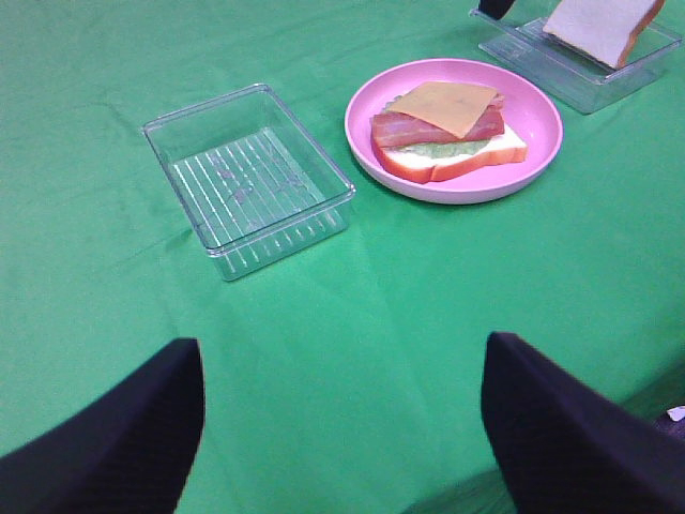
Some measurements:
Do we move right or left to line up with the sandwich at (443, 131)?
right
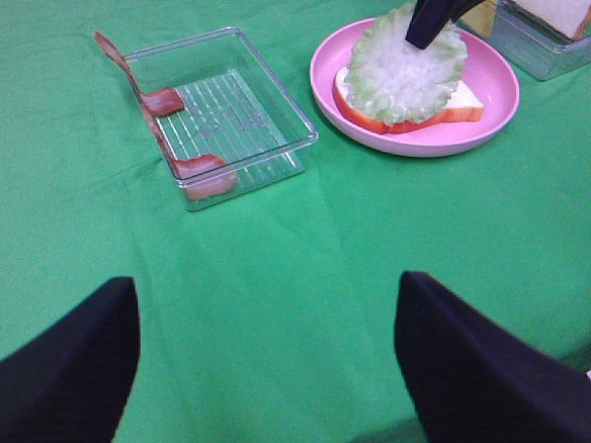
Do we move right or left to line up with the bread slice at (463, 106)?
right
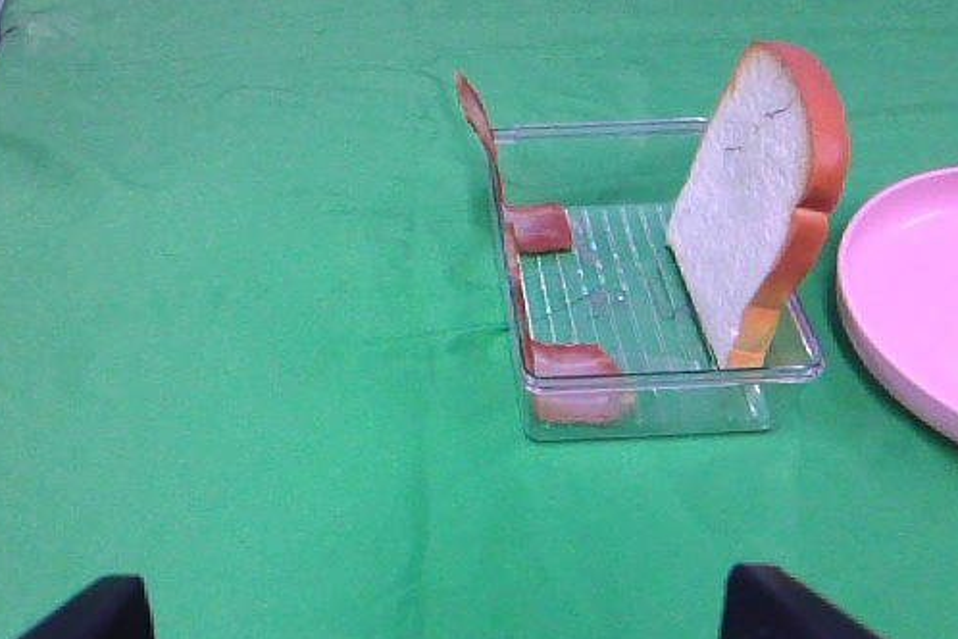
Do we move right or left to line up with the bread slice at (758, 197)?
right
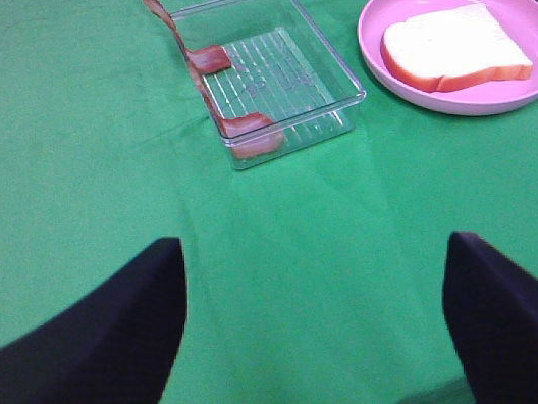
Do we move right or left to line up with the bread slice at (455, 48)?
right
